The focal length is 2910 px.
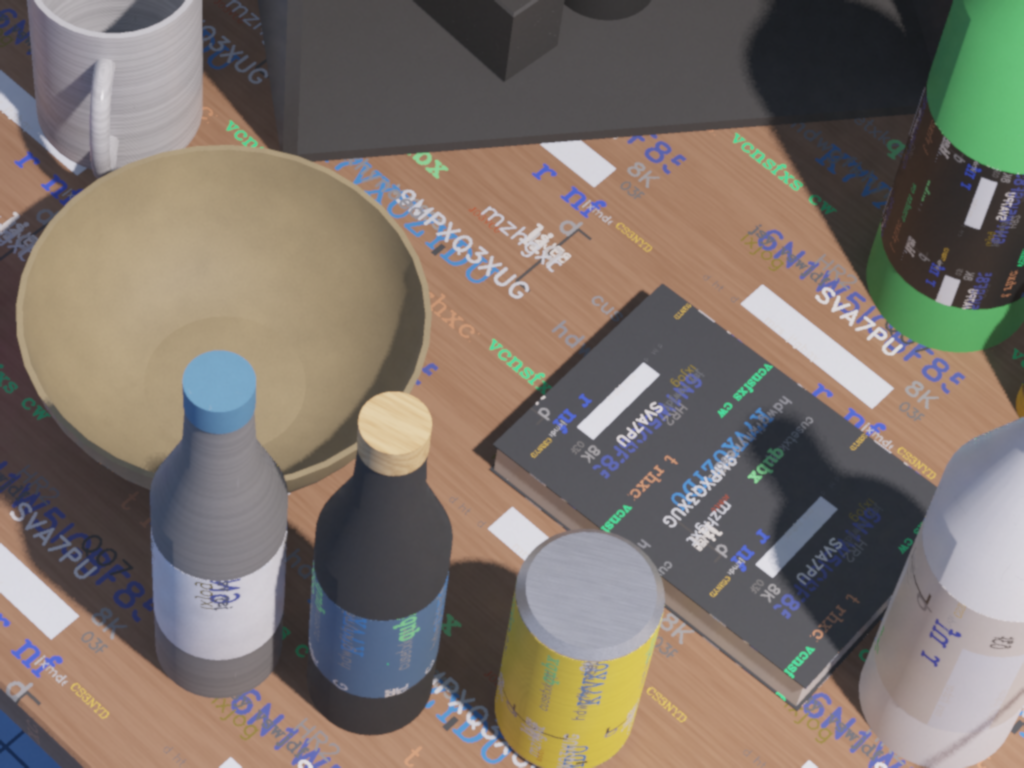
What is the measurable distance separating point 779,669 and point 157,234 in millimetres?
382

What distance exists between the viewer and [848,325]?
1.514 m

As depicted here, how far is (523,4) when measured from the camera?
1.527m

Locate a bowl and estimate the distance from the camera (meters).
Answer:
(223,284), 1.484 meters

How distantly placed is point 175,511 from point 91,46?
0.301 metres

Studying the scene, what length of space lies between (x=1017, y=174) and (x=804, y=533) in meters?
0.201

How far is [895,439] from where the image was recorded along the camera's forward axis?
1479 millimetres

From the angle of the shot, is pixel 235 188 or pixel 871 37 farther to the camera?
pixel 871 37

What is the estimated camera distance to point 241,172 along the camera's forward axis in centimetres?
146.4

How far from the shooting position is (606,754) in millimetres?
1356

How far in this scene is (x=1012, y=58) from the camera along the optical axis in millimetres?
1318

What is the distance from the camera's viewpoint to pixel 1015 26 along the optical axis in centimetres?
131.2

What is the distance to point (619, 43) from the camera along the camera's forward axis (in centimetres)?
159.2

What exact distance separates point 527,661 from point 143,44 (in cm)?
37.9

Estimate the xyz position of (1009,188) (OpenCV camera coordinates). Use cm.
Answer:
(23.7, -9.3, 139.0)

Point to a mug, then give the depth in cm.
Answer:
(116, 77), 145.9 cm

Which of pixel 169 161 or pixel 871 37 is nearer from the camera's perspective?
pixel 169 161

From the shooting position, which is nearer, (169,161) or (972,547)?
(972,547)

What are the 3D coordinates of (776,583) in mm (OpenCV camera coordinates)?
(127, 96, 1399)
